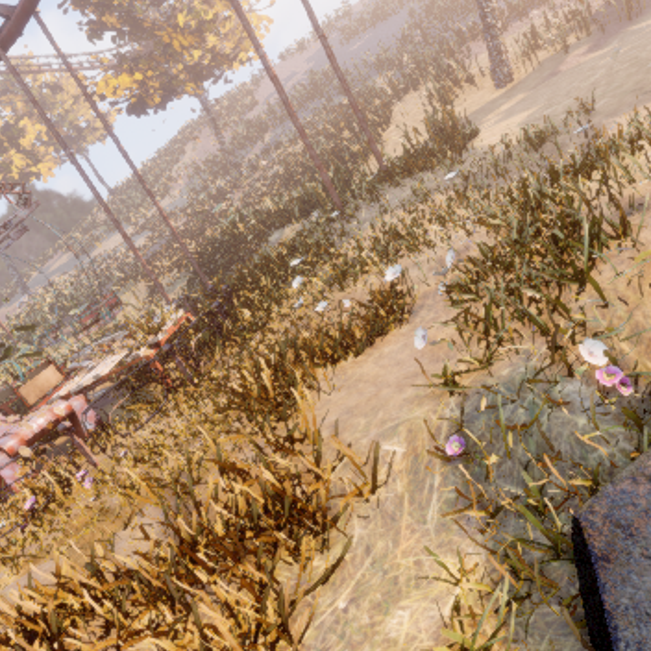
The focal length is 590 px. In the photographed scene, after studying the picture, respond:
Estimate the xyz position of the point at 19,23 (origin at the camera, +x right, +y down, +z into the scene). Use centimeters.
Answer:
(-811, -793, 1842)

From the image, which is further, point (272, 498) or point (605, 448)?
point (272, 498)

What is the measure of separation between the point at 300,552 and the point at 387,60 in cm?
4487

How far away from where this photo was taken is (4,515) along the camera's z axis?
771 cm

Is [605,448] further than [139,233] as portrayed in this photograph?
No

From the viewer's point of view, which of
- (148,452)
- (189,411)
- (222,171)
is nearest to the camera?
(148,452)

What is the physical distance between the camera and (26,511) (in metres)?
6.95

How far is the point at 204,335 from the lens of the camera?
11.0 meters

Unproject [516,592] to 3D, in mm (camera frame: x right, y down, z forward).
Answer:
(924, 1293, 2615)

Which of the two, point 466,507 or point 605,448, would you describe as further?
point 466,507

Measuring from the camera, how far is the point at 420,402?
4420 mm

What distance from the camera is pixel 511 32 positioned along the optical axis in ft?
101

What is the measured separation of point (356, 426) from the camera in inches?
186

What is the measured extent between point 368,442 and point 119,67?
38247mm

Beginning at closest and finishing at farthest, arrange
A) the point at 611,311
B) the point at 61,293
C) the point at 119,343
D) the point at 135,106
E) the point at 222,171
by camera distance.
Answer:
the point at 611,311 → the point at 119,343 → the point at 135,106 → the point at 61,293 → the point at 222,171

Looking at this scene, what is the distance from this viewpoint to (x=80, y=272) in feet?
171

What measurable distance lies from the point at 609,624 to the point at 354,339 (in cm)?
532

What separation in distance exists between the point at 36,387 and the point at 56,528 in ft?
18.1

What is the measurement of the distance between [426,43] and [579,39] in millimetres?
19564

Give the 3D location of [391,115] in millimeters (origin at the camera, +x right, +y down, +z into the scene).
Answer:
(3381, -9841, 30165)

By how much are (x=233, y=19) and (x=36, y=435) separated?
3443 centimetres

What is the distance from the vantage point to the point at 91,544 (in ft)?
14.5

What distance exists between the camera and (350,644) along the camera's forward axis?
2980mm
